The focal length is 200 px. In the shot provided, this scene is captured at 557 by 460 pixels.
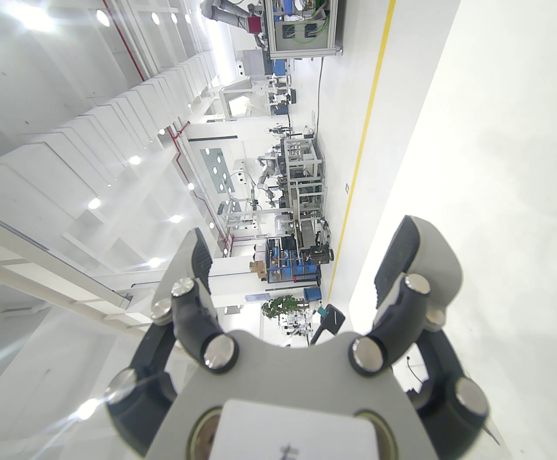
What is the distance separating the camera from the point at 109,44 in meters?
4.560

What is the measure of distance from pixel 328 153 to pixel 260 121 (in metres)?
4.542

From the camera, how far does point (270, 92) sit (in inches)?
277.59

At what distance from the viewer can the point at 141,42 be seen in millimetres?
4896

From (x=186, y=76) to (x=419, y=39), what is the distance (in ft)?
21.690

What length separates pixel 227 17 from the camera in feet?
7.917

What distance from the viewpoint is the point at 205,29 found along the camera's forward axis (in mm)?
6341

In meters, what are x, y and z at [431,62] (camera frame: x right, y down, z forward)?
(0.805, -0.902, 1.148)

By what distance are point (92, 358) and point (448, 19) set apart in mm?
7182

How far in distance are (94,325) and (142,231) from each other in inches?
88.16

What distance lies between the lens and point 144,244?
5301mm

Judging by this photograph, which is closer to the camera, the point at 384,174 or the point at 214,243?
the point at 384,174

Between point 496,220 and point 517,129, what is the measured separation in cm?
9.4

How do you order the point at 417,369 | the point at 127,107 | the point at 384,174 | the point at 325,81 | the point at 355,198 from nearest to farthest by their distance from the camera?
the point at 417,369, the point at 384,174, the point at 355,198, the point at 325,81, the point at 127,107

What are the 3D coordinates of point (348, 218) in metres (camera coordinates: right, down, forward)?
(0.811, 0.044, 2.945)

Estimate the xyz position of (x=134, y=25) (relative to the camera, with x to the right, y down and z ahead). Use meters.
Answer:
(-3.870, -4.564, 4.649)

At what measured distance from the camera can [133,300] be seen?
4.346 m

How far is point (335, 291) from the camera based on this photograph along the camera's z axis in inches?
167.46

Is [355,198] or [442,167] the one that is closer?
[442,167]

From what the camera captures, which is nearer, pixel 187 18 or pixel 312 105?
pixel 312 105

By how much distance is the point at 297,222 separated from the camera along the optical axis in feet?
15.687

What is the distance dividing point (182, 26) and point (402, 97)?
8.204 metres

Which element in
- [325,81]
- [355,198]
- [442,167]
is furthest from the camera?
[325,81]
